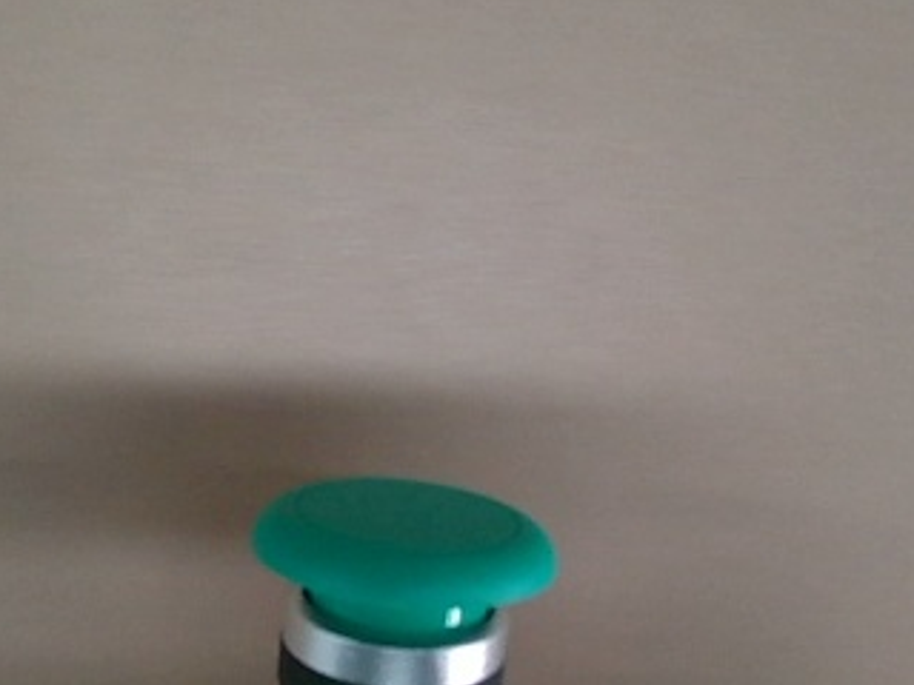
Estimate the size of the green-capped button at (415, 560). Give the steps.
Actual size ≈ 3.7 cm
Edge pixels: (264, 560), (552, 560)
Size in the image = 552 - 264 = 288 px
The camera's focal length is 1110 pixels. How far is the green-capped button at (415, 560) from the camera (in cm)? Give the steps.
Depth = focal length * actual size / size in the image = 1110 * 3.7 / 288 = 14.3 cm
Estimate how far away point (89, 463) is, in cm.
21.1
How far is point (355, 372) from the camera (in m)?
0.21
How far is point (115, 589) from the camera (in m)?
0.21
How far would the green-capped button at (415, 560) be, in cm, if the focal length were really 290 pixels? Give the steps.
Depth = focal length * actual size / size in the image = 290 * 3.7 / 288 = 3.7 cm
